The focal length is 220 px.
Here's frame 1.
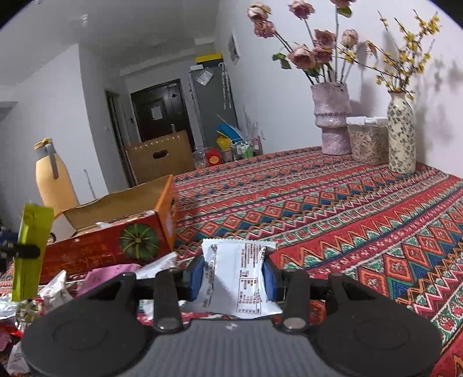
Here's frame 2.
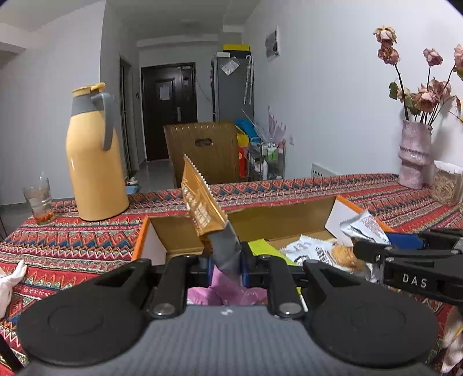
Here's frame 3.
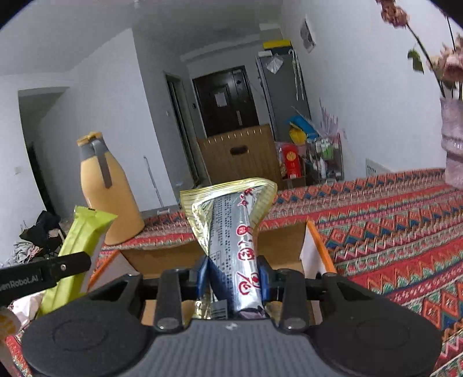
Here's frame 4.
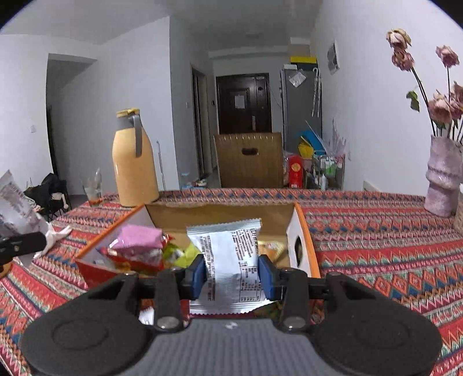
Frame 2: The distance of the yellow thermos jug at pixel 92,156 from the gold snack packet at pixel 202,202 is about 0.411 metres.
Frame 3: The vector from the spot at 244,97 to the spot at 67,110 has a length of 3.528 metres.
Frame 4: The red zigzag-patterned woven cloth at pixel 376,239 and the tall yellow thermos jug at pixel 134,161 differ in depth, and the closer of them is the red zigzag-patterned woven cloth.
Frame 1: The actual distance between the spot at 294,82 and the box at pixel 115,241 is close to 1.177 metres.
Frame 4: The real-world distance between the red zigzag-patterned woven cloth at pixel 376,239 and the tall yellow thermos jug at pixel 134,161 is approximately 0.674 metres.
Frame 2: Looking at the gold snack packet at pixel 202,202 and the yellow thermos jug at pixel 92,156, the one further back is the yellow thermos jug.
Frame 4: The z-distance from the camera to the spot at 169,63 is 2.299 metres.
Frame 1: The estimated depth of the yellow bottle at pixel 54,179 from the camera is 0.545 metres.
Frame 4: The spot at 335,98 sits 1.911 metres from the camera.
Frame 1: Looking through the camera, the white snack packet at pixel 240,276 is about 0.124 metres away.
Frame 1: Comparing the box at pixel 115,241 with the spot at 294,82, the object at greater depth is the spot at 294,82.
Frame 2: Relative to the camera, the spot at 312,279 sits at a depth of 0.082 metres.
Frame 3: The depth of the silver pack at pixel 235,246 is 0.133 metres.
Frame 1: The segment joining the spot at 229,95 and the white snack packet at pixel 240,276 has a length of 3.209 metres.
